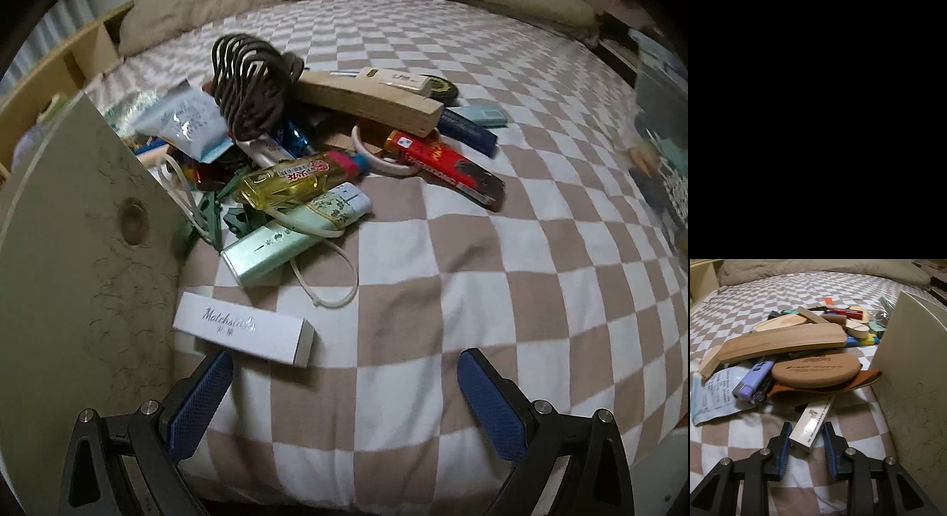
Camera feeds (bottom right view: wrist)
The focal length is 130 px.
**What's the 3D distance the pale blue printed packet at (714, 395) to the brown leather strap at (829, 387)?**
Approximately 12.9 centimetres.

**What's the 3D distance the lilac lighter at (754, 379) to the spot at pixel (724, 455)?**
Approximately 8.7 centimetres.

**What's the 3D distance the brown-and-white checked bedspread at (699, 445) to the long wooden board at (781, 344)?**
Approximately 15.8 centimetres.

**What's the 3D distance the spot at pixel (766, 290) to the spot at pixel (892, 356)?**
Approximately 56.4 centimetres.

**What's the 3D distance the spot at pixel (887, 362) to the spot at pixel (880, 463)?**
Approximately 9.3 centimetres.

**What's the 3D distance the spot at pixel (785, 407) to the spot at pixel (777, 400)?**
Approximately 1.5 centimetres.

